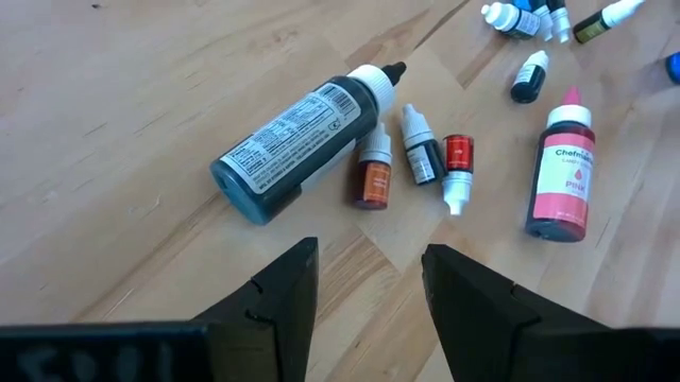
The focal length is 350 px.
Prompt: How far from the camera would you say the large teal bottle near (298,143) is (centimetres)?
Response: Roughly 15.5cm.

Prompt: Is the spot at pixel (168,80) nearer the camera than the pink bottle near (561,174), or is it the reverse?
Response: The spot at pixel (168,80) is nearer.

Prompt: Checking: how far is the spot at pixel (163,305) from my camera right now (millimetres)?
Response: Roughly 153mm from the viewpoint.

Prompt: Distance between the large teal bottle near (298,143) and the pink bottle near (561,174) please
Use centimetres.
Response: approx 18.8cm

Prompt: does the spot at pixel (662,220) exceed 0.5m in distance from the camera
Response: no

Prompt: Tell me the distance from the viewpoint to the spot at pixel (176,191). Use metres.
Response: The spot at pixel (176,191) sits about 0.163m away.

